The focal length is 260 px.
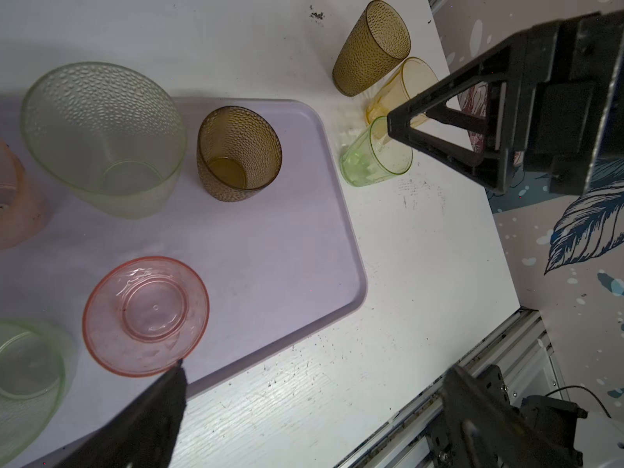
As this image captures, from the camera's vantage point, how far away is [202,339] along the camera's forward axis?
261mm

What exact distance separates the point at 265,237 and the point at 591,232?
0.591 meters

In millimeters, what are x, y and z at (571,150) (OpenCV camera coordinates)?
(110, -33, 110)

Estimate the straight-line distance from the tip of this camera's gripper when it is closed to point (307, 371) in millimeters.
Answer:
237

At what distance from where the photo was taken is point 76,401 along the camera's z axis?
0.695 ft

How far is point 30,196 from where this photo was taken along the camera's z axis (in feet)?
0.552

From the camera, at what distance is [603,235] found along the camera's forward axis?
18.32 inches

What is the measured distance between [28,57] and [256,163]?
21.4cm

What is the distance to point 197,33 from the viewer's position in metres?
0.311

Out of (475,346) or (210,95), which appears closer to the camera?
(210,95)

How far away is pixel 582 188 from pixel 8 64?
41.3cm

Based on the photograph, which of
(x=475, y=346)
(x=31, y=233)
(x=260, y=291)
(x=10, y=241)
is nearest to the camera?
(x=10, y=241)

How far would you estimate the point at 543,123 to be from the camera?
4.44 inches

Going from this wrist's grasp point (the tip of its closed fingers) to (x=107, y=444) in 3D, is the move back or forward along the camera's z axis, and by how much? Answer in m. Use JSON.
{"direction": "back", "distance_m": 0.032}

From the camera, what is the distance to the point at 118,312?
23.2 cm

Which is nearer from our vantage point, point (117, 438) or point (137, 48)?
point (117, 438)

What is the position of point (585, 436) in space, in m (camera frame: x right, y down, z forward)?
(0.299, 0.207, 0.291)

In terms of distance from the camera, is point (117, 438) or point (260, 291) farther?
point (260, 291)

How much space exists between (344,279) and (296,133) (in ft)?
0.635

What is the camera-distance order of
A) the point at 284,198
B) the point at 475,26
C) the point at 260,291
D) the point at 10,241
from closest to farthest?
the point at 10,241 → the point at 260,291 → the point at 284,198 → the point at 475,26

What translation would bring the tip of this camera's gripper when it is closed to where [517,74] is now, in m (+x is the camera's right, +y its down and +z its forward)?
(0.087, -0.112, 0.013)

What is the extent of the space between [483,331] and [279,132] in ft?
1.569

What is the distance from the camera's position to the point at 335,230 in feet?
1.171

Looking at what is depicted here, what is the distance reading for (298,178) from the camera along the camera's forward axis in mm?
342

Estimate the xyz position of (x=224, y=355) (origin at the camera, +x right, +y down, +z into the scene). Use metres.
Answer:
(-0.088, 0.114, 0.268)

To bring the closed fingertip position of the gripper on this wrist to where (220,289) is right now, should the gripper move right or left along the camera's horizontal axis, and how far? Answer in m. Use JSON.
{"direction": "left", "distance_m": 0.095}

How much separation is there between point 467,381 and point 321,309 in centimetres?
25.2
